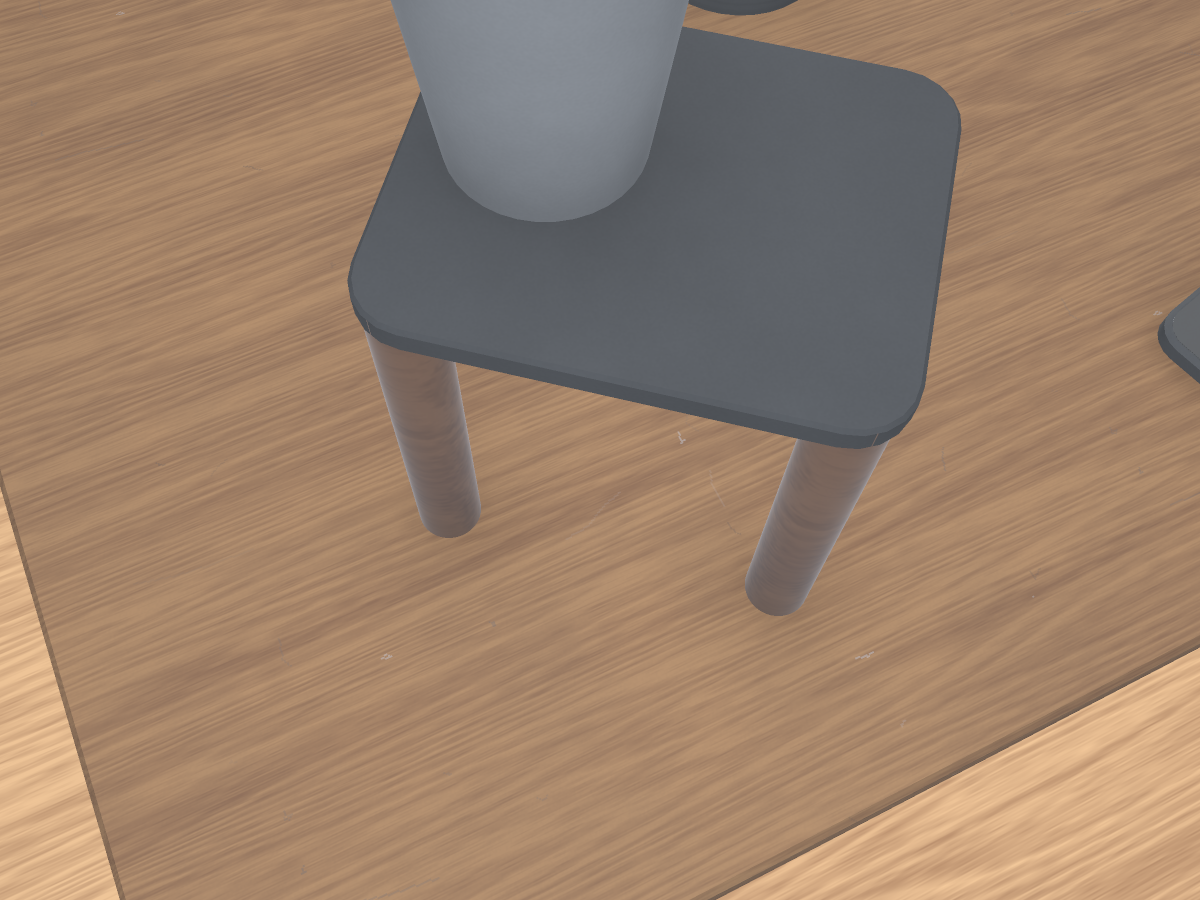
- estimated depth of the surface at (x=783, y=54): 0.287 metres
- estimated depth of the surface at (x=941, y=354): 0.390 metres
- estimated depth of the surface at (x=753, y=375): 0.248 metres
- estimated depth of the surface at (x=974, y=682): 0.342 metres
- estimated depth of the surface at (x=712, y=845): 0.321 metres
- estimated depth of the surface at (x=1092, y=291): 0.402 metres
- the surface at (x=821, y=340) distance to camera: 0.252 metres
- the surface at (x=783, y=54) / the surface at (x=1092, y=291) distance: 0.172 metres
